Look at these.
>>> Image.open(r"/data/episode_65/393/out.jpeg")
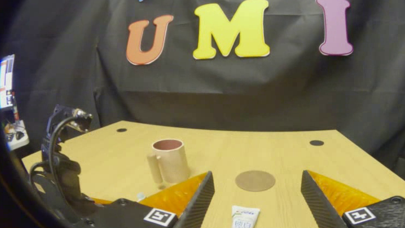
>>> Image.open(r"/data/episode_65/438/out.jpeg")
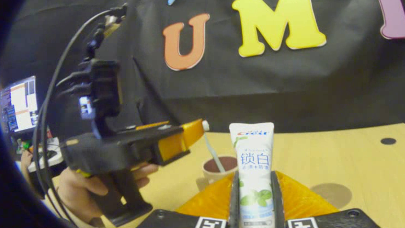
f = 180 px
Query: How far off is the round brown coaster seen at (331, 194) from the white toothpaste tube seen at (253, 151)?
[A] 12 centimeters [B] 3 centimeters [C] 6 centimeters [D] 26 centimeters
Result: D
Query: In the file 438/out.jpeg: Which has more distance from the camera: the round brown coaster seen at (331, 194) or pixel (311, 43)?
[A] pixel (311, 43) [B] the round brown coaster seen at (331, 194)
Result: A
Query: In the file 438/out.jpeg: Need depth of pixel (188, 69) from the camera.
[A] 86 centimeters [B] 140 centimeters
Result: A
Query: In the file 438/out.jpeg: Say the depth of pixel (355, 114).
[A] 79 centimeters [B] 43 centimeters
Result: B
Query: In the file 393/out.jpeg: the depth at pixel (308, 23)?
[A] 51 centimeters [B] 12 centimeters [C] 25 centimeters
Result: A
